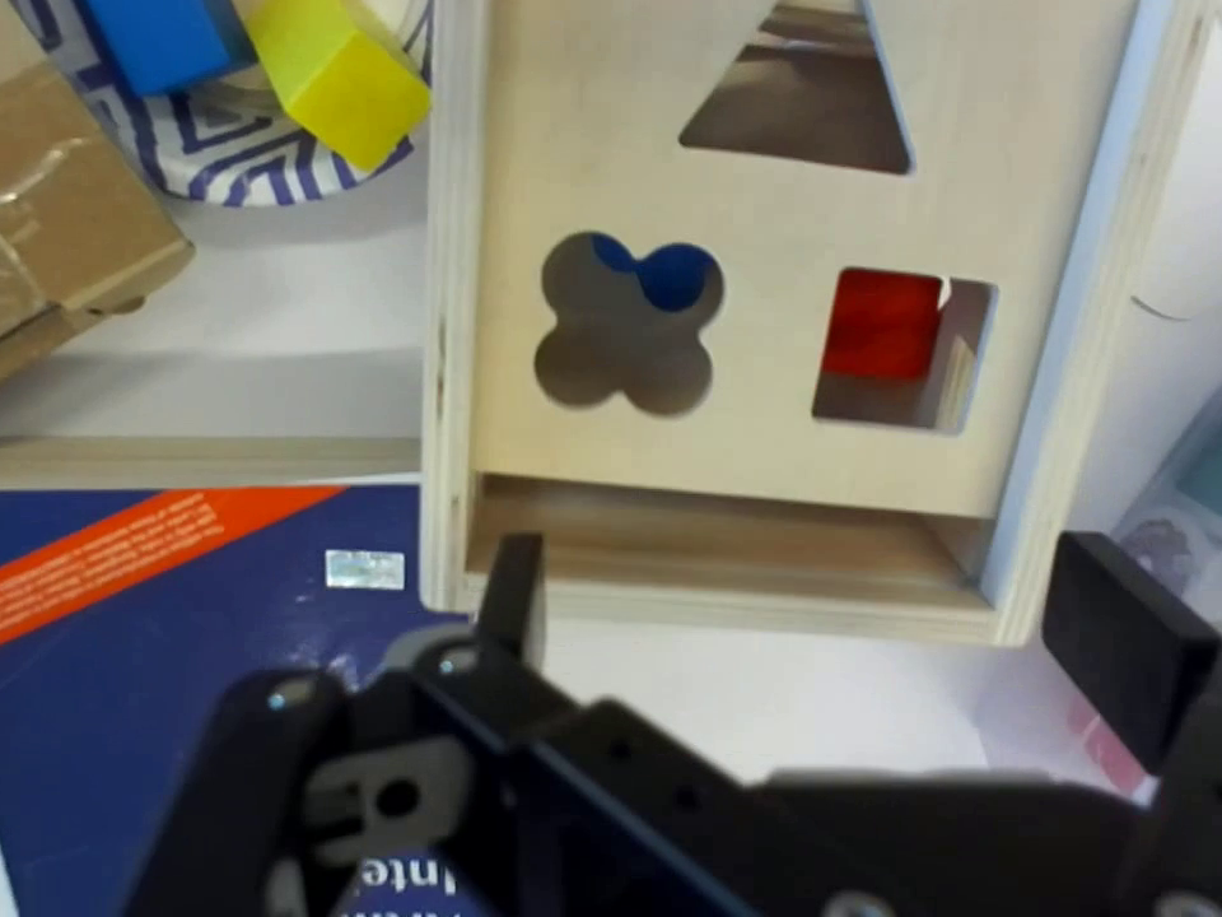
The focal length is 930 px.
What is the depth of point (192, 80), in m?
0.268
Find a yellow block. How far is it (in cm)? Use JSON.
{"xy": [353, 93], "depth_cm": 24.6}
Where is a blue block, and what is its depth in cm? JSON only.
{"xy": [178, 40], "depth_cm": 26.2}
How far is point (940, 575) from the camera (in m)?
0.221
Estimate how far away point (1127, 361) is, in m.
0.339
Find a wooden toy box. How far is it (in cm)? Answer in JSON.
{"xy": [755, 488], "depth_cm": 21.0}
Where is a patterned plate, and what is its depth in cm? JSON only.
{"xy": [223, 154], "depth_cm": 28.2}
